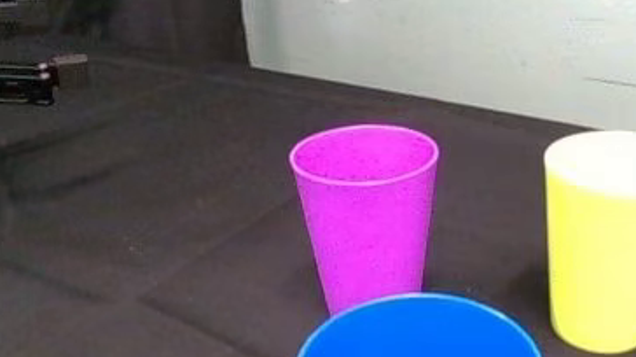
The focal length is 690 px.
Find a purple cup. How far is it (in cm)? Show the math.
Location: (355, 247)
Opposite edges: (308, 227), (432, 196)
Size in the image = √((432 − 308)² + (227 − 196)²) = 128 px
True size ≈ 5.4 cm
Distance from the camera = focal length × true size / size in the image = 690 × 5.4 / 128 = 29.1 cm
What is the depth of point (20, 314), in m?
0.346
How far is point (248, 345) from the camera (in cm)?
31.8
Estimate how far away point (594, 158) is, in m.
0.302
